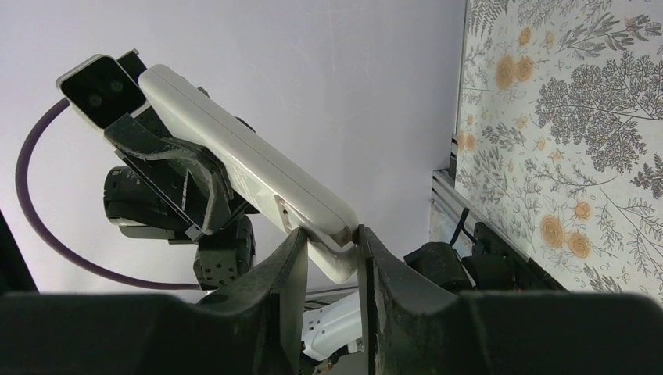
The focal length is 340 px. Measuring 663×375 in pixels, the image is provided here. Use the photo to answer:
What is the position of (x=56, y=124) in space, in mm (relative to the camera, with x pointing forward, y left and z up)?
(614, 511, 123)

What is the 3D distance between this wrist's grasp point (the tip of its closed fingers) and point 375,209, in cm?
64.1

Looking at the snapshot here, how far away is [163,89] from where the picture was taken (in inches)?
6.26

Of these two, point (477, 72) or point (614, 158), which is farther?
point (477, 72)

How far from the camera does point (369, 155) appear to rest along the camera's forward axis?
28.55 inches

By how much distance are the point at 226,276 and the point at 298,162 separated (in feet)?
1.287

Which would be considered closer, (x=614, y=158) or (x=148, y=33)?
(x=614, y=158)

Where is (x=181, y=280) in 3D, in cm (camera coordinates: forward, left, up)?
(78.9, 35.9, -21.0)

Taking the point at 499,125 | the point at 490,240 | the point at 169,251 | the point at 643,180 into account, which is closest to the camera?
the point at 643,180

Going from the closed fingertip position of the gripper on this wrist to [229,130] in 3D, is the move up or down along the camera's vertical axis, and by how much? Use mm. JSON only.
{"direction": "up", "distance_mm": 45}

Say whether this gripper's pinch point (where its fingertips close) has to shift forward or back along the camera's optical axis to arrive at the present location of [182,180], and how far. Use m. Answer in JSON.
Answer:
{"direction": "forward", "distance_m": 0.079}

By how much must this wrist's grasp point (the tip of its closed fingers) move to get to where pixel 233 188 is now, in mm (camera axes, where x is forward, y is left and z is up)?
(41, 56, 20)

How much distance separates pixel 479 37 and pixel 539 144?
0.207 metres

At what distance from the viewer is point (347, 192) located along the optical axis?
0.754m

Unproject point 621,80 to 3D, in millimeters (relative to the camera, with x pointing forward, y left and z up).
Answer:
(296, -253, 98)

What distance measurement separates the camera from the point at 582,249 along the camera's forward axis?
1.178ft

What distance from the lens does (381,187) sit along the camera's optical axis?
76.1cm

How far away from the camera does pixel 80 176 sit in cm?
66.0

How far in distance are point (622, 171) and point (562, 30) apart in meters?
0.162

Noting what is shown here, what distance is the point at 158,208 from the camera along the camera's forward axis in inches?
11.87

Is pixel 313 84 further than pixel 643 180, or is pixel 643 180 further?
pixel 313 84

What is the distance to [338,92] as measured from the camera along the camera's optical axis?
0.663 m

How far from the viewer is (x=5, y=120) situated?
23.79 inches

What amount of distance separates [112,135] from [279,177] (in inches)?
6.00

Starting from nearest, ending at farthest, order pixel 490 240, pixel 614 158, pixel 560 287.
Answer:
pixel 614 158, pixel 560 287, pixel 490 240

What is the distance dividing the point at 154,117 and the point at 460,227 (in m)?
0.562

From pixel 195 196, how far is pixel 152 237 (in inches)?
6.01
